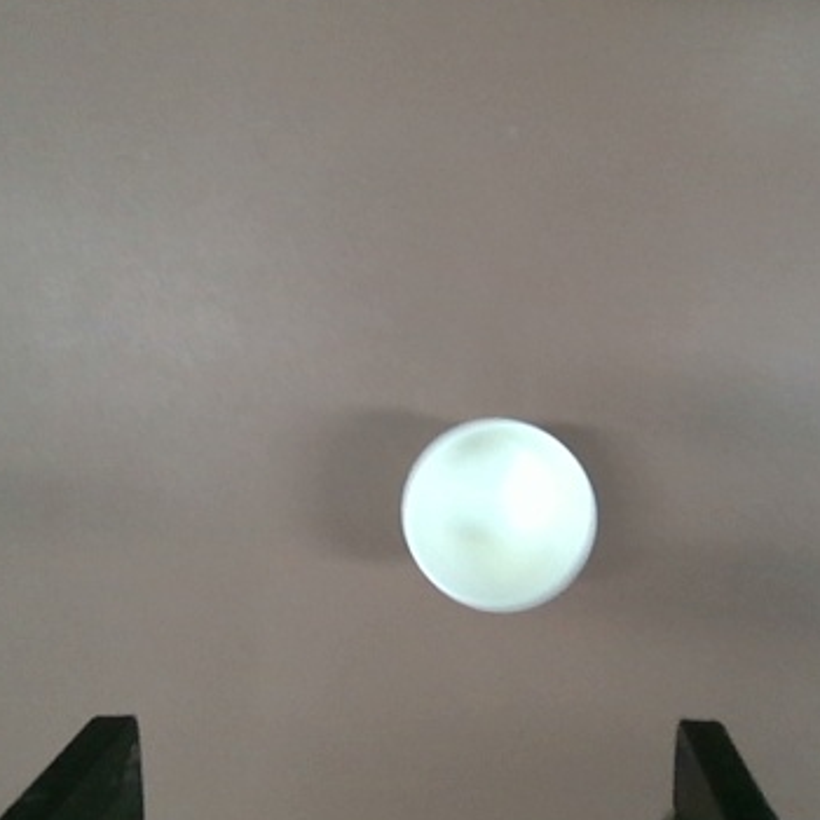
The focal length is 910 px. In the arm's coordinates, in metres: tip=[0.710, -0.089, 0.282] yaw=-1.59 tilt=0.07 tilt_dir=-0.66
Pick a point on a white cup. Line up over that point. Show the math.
White cup: pixel (500, 507)
Spot straight below the gripper: (419, 562)
Offset right in the image ≈ 0.034 m
Offset up in the image ≈ 0.021 m
Image right, in the arm's axes = (cos(yaw), sin(yaw)) = (cos(-1.59), sin(-1.59)) = (-0.019, -1.000)
Image up, in the arm's axes = (-sin(yaw), cos(yaw)) = (1.000, -0.019)
Move = offset right × image right + offset up × image up = 0.034 × (-0.019, -1.000) + 0.021 × (1.000, -0.019) = (0.020, -0.034) m
Target = tip + move = (0.710, -0.089) + (0.020, -0.034) = (0.730, -0.123) m
Distance to move = √(0.020² + (-0.034)²) = 0.039 m
Lined up to begin with (within 0.02 m)? 0.039 ≥ 0.02, so no
